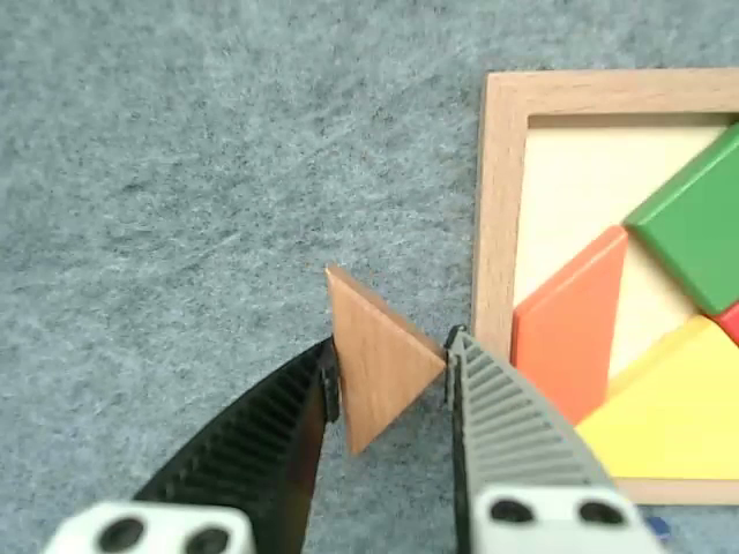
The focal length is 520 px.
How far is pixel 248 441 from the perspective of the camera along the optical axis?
0.093 meters

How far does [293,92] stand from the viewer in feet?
0.441

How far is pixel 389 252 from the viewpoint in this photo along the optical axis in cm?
14.6

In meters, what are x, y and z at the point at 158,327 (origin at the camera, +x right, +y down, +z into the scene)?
(-0.063, 0.015, 0.157)

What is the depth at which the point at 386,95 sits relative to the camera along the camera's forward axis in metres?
0.134

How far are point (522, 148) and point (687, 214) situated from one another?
4.4 cm

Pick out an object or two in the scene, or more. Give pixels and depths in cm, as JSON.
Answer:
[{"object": "brown triangle", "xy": [375, 341], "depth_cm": 12.3}, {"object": "tray", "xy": [499, 208], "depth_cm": 13.1}]

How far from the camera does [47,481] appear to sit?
176mm

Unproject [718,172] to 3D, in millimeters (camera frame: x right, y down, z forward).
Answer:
(84, -25, 125)

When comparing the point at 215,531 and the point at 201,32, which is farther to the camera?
the point at 201,32

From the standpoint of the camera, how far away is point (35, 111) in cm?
14.0

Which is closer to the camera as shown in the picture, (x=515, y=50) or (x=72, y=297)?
(x=515, y=50)

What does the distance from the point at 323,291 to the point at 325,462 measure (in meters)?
0.058

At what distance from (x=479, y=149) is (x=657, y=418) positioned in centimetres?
9.0

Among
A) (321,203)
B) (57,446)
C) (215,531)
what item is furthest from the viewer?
(57,446)

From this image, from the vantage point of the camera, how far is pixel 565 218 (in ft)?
0.452

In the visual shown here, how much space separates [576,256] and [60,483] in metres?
0.180

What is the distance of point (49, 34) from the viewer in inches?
5.26
